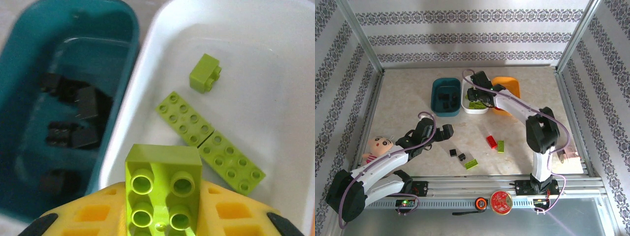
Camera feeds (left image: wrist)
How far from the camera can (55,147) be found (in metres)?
0.26

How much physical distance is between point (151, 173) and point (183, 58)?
20.4 cm

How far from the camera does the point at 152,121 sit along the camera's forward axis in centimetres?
23.4

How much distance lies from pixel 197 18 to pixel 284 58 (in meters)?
0.11

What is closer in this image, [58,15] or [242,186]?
[242,186]

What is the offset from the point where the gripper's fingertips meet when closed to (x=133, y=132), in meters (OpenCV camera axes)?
(-0.026, -0.022, 0.112)

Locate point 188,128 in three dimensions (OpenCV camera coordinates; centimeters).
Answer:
(3.3, 0.9, 20.7)

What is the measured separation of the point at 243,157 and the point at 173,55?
0.15m

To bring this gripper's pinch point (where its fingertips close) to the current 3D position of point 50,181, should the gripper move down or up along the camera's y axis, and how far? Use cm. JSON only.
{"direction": "down", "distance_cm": 3.2}

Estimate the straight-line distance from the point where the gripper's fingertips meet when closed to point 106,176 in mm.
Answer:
90

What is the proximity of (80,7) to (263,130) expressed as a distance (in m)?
0.26

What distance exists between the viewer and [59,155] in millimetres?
251

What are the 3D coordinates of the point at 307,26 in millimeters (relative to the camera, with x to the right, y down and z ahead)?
(138, -86, 177)

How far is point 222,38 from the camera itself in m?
0.24

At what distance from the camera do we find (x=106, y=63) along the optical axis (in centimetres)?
26.9

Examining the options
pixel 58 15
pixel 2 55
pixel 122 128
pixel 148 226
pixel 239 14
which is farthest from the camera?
pixel 58 15

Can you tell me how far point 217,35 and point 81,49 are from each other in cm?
19.2

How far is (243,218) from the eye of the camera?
6.3 cm

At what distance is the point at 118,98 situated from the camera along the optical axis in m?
0.18

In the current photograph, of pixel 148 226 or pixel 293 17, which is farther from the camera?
pixel 293 17

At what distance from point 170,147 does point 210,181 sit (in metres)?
0.14

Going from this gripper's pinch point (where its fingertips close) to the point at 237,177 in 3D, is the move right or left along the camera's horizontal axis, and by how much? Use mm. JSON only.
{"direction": "right", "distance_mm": 77}

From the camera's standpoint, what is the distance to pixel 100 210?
7.1 centimetres

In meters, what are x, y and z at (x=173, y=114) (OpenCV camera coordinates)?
(0.017, -0.006, 0.211)

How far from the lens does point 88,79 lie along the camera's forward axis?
26.9 centimetres

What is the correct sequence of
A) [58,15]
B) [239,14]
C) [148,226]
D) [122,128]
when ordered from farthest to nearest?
[58,15]
[239,14]
[122,128]
[148,226]

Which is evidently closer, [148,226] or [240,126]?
[148,226]
